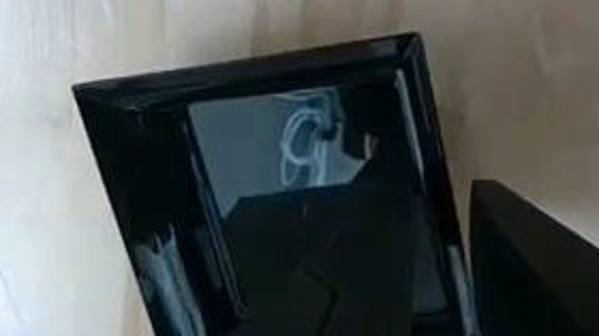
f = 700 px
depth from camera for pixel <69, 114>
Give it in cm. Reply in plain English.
Approximately 14.3 centimetres.
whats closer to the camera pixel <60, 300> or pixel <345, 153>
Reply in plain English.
The closer one is pixel <345, 153>.
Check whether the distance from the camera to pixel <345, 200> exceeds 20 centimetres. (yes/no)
no
